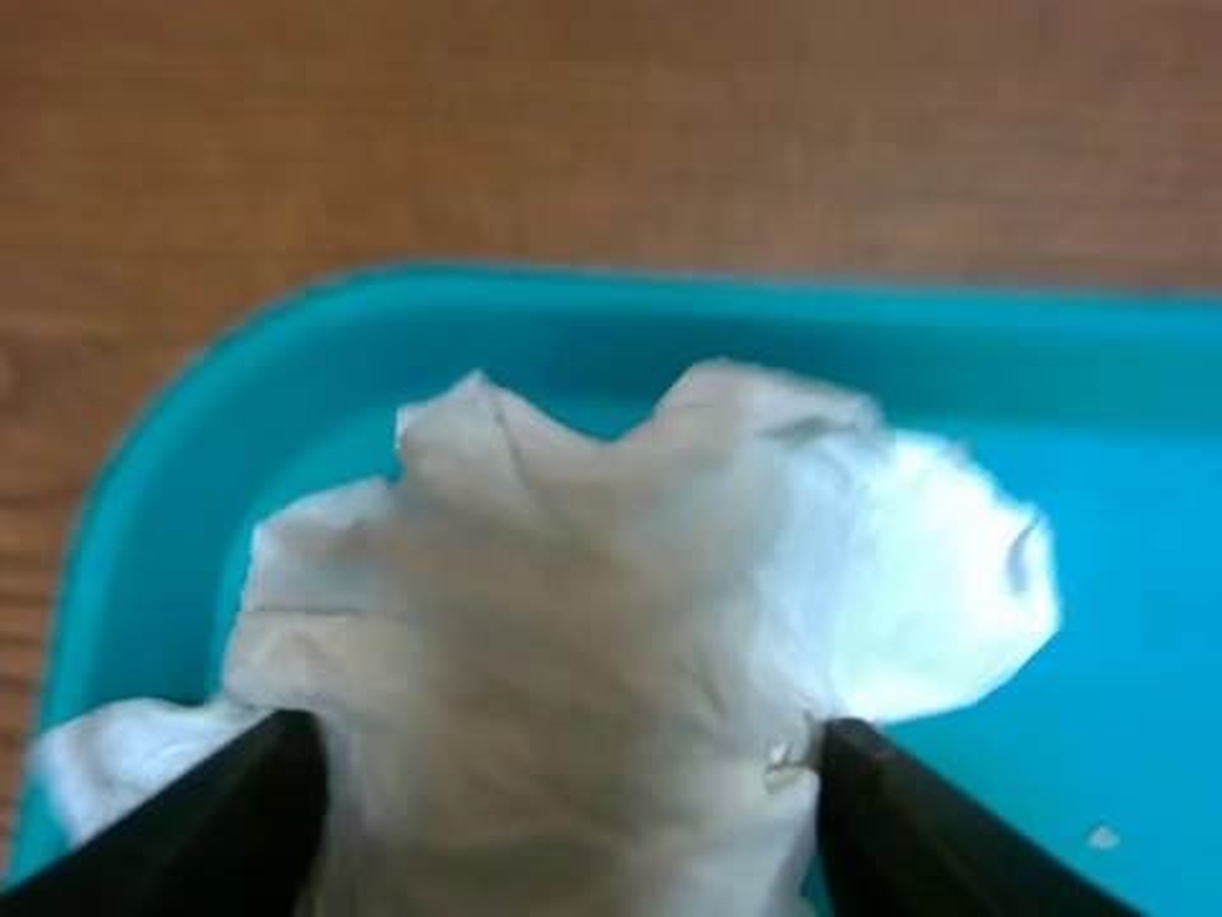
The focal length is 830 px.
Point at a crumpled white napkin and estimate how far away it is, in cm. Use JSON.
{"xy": [622, 587], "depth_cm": 9.4}
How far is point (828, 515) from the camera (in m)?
0.100
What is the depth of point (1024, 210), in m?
0.127
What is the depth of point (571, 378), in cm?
12.2
